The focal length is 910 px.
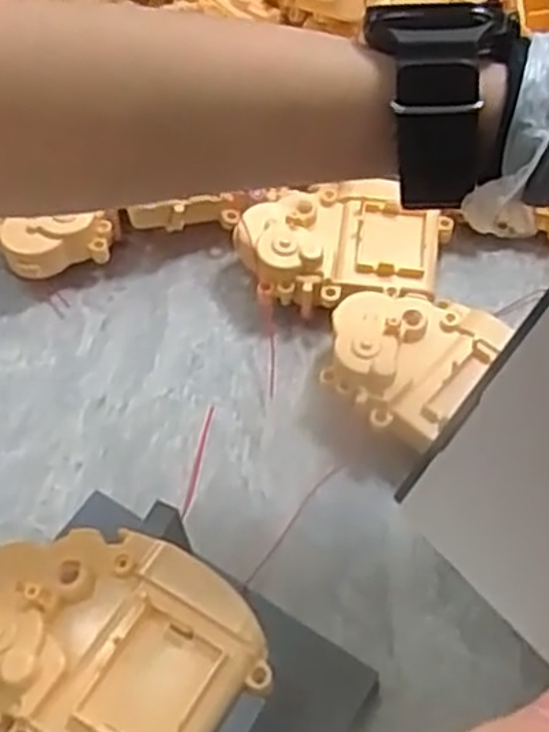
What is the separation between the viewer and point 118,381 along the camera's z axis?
0.438 meters

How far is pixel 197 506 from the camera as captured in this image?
402mm

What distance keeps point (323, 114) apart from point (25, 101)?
0.081 metres

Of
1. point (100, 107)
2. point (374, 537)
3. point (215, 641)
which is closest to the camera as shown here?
point (100, 107)

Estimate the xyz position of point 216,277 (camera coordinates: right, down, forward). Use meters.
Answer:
(-0.029, -0.047, 0.471)

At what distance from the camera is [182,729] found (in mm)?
298

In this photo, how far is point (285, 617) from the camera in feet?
1.209

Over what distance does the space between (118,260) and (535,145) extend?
28.7 cm

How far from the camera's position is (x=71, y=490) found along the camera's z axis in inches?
16.23

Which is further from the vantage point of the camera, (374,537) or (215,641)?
(374,537)

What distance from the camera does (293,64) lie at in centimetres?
23.8

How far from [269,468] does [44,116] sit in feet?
0.686

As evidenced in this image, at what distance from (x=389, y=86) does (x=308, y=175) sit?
1.48 inches

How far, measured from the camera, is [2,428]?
1.399 ft

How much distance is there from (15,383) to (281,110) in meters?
0.247

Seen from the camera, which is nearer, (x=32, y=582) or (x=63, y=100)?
(x=63, y=100)

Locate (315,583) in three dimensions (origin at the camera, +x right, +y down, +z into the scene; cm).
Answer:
(1.7, 8.6, 38.0)

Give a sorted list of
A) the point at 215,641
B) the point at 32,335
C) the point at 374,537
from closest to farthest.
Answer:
the point at 215,641 < the point at 374,537 < the point at 32,335

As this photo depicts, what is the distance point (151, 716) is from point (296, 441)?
14.6 centimetres

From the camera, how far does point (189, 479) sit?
411 millimetres

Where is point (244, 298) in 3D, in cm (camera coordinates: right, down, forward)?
(-1.5, -3.4, 46.1)

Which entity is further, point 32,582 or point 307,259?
point 307,259

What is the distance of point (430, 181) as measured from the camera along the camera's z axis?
0.873 ft
